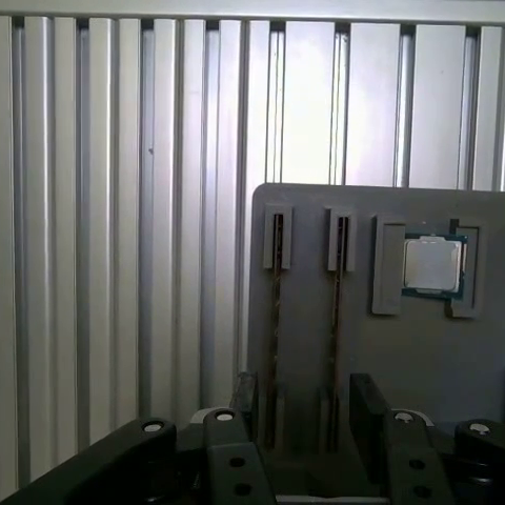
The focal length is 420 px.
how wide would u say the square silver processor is The physical width of the square silver processor comes out to 0.031 m.
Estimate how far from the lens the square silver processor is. Looking through the camera, the square silver processor is about 0.242 m away.
